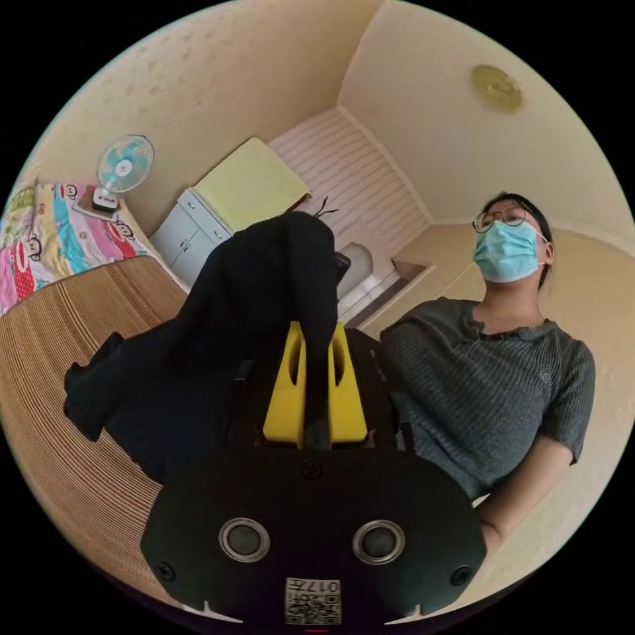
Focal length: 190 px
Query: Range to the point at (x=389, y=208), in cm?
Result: The point at (x=389, y=208) sits about 233.4cm away.
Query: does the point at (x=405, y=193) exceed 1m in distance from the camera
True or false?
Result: true
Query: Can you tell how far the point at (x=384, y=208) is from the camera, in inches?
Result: Around 91.4in.
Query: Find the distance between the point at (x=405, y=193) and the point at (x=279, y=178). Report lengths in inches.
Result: Close to 73.4in.
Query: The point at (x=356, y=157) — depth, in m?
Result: That's 1.970m.
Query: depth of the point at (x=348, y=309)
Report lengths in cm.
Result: I'd say 278.5cm.
